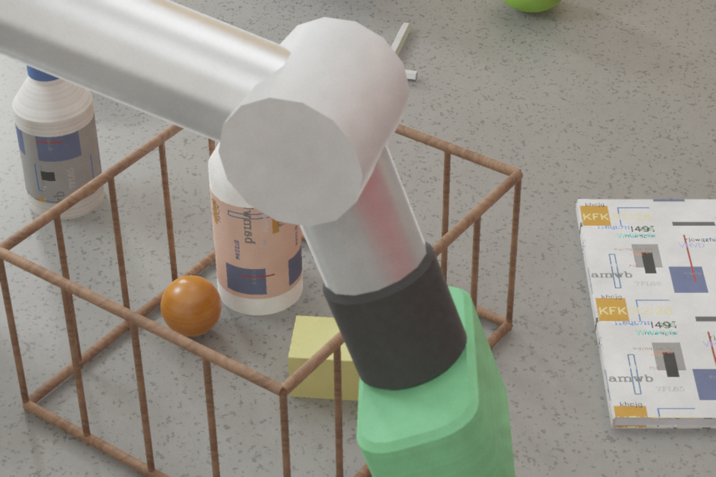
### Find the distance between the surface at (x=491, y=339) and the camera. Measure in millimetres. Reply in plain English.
About 1101 mm from the camera.

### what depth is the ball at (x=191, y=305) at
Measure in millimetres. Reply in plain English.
Looks like 1091 mm.

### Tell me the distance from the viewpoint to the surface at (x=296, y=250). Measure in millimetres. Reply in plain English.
Maybe 1123 mm.

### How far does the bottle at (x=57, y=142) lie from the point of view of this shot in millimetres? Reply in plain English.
1187 mm from the camera.

